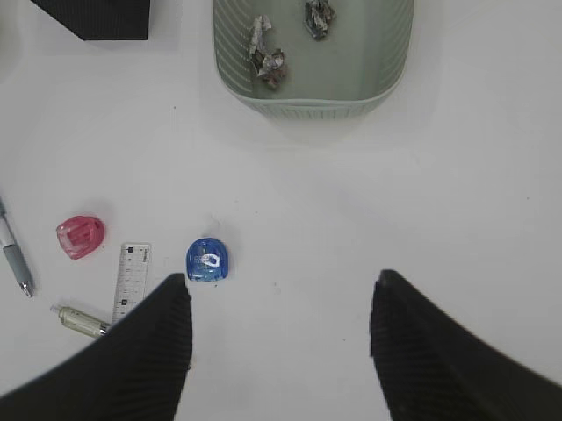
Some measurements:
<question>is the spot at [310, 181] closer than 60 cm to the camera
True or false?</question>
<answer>true</answer>
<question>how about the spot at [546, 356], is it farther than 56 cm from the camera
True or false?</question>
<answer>false</answer>
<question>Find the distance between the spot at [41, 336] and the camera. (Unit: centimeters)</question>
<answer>43.0 cm</answer>
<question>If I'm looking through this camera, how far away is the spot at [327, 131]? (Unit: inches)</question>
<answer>16.3 in</answer>
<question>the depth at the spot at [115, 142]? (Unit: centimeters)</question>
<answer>44.0 cm</answer>
